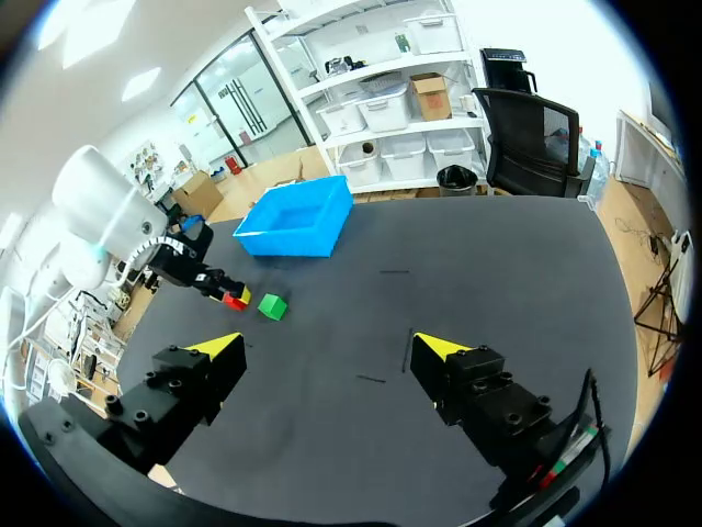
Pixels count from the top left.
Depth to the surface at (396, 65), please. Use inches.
35.7
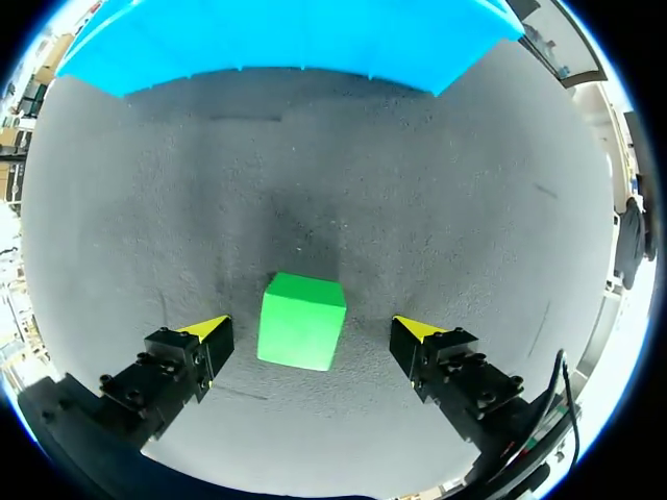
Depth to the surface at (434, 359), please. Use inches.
2.5
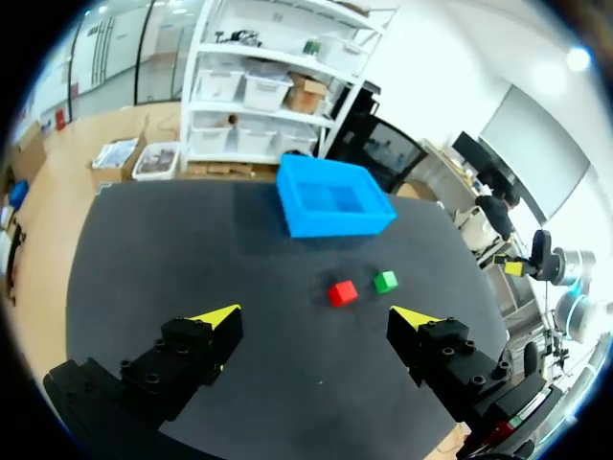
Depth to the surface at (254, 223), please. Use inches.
13.6
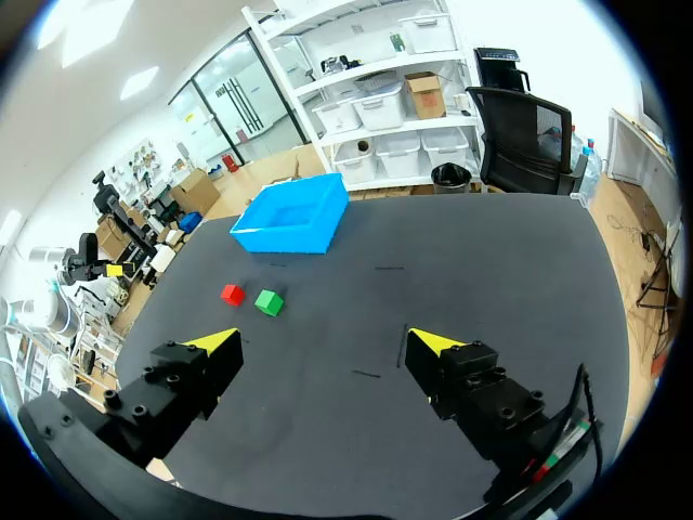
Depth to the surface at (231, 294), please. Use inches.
15.7
